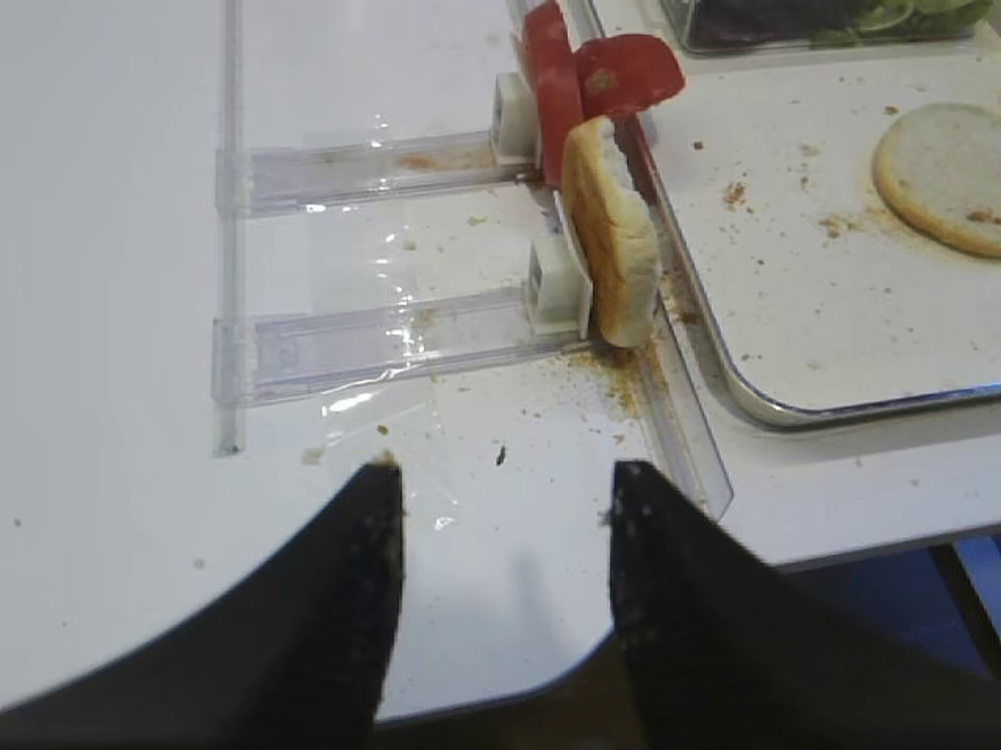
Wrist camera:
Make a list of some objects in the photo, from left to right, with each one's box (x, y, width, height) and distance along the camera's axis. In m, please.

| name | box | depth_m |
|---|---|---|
| clear plastic rail | [213, 288, 377, 118] | 0.319 |
| clear plastic rail | [241, 131, 299, 85] | 0.375 |
| white plastic block | [491, 73, 47, 91] | 0.355 |
| white plastic block | [526, 233, 67, 106] | 0.298 |
| bread slice | [561, 117, 101, 230] | 0.263 |
| metal tray | [648, 44, 353, 383] | 0.339 |
| bread slice | [873, 103, 128, 155] | 0.371 |

